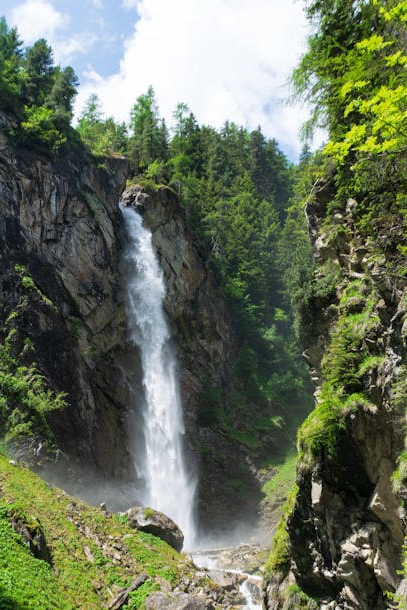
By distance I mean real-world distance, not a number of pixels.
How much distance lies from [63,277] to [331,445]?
2347 cm

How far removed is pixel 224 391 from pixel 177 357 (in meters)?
6.12

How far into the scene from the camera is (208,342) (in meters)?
41.2

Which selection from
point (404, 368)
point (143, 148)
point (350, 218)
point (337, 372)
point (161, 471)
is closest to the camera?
point (404, 368)

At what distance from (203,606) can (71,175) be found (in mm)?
28879

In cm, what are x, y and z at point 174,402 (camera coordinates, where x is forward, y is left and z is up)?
(3449, 230, -763)

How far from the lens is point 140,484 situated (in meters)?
29.0

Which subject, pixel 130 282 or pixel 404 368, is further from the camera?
pixel 130 282

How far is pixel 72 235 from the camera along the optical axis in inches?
1222

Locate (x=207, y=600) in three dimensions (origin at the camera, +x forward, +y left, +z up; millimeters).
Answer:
(14917, -141, -10238)

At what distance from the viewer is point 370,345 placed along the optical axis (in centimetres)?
1018

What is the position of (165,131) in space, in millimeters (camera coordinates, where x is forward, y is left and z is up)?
(48756, 4151, 18200)

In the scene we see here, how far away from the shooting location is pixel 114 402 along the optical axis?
99.2ft

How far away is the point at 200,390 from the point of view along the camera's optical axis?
3790 cm

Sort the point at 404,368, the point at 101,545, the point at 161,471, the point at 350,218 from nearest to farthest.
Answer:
the point at 404,368, the point at 350,218, the point at 101,545, the point at 161,471

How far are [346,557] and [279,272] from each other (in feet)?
147

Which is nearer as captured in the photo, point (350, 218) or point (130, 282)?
point (350, 218)

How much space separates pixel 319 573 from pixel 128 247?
100 feet

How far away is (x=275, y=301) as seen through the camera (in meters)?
51.7

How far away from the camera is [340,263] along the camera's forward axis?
43.9 feet

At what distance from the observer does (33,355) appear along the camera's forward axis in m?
24.4

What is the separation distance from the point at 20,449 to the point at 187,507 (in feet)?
49.1
